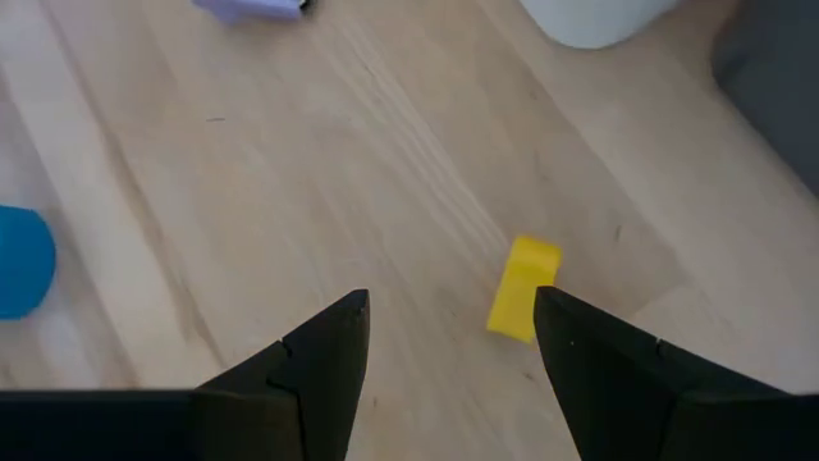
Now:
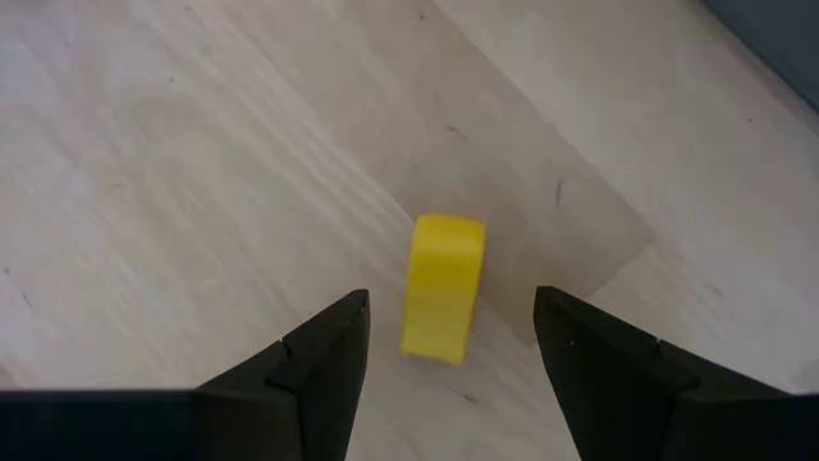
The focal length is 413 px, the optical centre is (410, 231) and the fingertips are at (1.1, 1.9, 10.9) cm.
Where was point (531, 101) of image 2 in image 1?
[607, 166]
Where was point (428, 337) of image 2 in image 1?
[508, 321]
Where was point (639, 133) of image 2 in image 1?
[685, 200]
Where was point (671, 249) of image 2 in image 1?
[699, 288]
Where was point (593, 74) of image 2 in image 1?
[656, 154]
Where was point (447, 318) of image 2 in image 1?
[525, 309]
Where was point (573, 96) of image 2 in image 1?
[639, 167]
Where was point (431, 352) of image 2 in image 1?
[509, 332]
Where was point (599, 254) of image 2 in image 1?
[643, 283]
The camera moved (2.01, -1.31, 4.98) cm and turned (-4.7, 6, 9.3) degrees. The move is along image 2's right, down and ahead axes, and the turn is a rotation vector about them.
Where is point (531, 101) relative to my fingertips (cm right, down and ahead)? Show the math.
Match in image 1: (607, 166)
Lens distortion: small
Without the rotation = (607, 166) rotated by (4.7, -6, -9.3) degrees = (544, 107)
Disparity in x = 544 - 531 = 13 px
Pixels from centre = 544 - 410 = 134 px
Depth = (focal length * move right - pixels from centre * move ahead) / disparity = (413 * 2.01 - 134 * 4.98) / 13 = (830.13 - 667.32) / 13 = 162.81 / 13 = 12.5 cm
Right of the camera = (x - centre x) * depth / focal length = (531 - 410) * 12.5 / 413 = 3.7 cm
Down from the camera = (y - centre y) * depth / focal length = (101 - 231) * 12.5 / 413 = -3.9 cm
From the fingertips = (right, down, depth) - fingertips = (3.7, -3.9, 12.5) - (1.1, 1.9, 10.9) = (2.6, -5.8, 1.6) cm
Between the fingers? no
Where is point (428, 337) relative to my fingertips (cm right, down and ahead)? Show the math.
Match in image 1: (508, 321)
Lens distortion: small
Without the rotation = (508, 321) rotated by (4.7, -6, -9.3) degrees = (473, 272)
Disparity in y = 272 - 337 = -65 px
Pixels from centre = 272 - 231 = 41 px
Depth = (focal length * move down - pixels from centre * move ahead) / disparity = (413 * (-1.31) - 41 * 4.98) / (-65) = (-541.03 - 204.18) / (-65) = -745.21 / (-65) = 11.5 cm
Right of the camera = (x - centre x) * depth / focal length = (428 - 410) * 11.5 / 413 = 0.5 cm
Down from the camera = (y - centre y) * depth / focal length = (337 - 231) * 11.5 / 413 = 3.0 cm
From the fingertips = (right, down, depth) - fingertips = (0.5, 3.0, 11.5) - (1.1, 1.9, 10.9) = (-0.6, 1.1, 0.6) cm
Between the fingers? maybe
